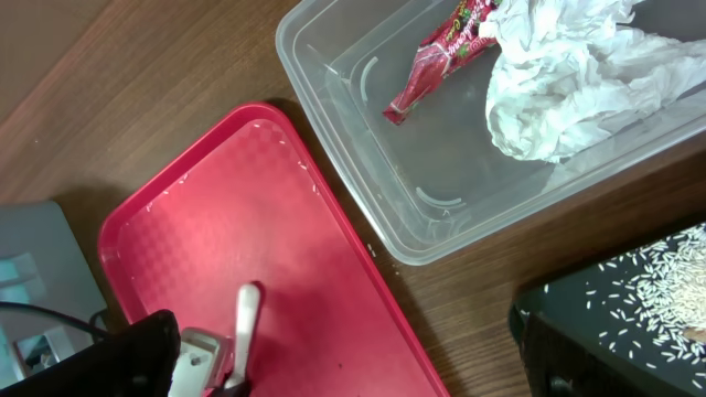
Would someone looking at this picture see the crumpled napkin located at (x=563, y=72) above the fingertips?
Yes
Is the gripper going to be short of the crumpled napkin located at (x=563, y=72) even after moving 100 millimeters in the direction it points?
Yes
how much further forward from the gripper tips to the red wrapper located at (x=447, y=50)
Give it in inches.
9.2 inches
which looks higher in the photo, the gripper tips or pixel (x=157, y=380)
The gripper tips
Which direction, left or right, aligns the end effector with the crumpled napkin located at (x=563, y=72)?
Right
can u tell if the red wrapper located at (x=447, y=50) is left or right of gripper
Right
